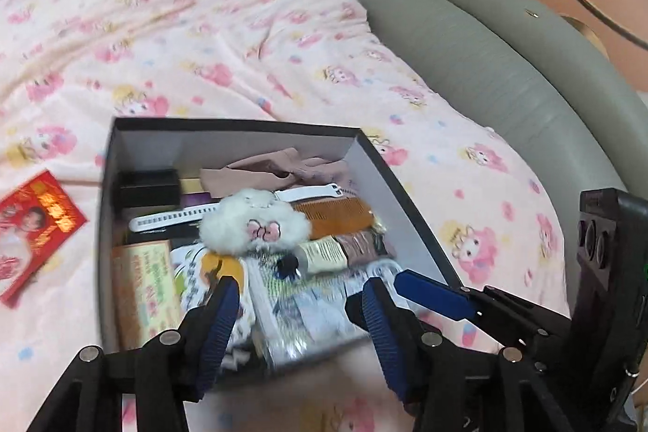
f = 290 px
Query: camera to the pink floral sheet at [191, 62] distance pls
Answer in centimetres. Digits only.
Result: 45.3
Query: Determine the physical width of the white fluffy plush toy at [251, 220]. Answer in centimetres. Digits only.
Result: 5.5
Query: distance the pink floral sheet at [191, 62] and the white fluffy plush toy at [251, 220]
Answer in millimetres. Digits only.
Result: 383
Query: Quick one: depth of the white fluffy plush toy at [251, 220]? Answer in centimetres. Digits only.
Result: 24.5
